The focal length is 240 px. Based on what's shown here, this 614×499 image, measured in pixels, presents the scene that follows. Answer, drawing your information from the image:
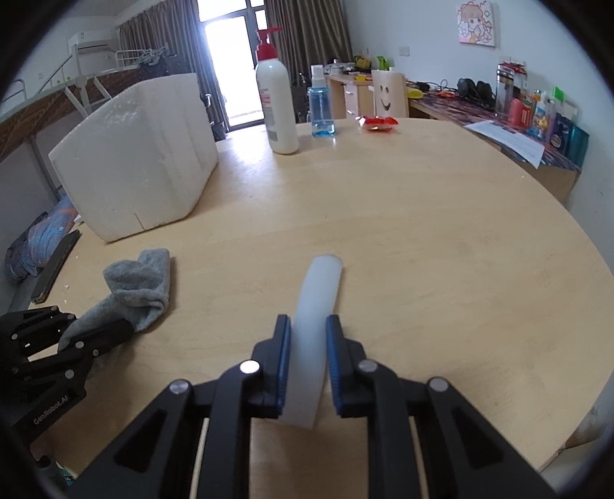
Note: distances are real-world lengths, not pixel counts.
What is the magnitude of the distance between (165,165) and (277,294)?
0.170 meters

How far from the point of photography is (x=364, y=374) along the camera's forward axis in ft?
0.233

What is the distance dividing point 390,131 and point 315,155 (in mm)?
170

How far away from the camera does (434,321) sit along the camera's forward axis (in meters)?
0.127

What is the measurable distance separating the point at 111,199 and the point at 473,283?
362 mm

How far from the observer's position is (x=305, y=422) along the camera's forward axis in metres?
0.098

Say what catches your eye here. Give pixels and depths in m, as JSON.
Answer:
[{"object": "tube", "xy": [318, 299], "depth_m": 0.137}, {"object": "counter", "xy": [441, 250], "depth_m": 0.164}]

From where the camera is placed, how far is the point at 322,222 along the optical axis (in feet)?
0.662

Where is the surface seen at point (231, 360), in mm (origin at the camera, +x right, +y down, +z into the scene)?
(-45, 59, 127)

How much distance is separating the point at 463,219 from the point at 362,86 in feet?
4.922

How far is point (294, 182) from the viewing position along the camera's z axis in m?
0.255

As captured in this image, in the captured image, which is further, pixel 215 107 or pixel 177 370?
pixel 215 107

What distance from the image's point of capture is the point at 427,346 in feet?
0.386

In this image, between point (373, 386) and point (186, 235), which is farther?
point (186, 235)

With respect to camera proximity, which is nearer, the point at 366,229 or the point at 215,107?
the point at 366,229

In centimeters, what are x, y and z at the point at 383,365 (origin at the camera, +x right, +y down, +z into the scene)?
(2.7, 3.7, 7.4)

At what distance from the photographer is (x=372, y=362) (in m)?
0.076

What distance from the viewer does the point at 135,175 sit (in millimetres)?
183
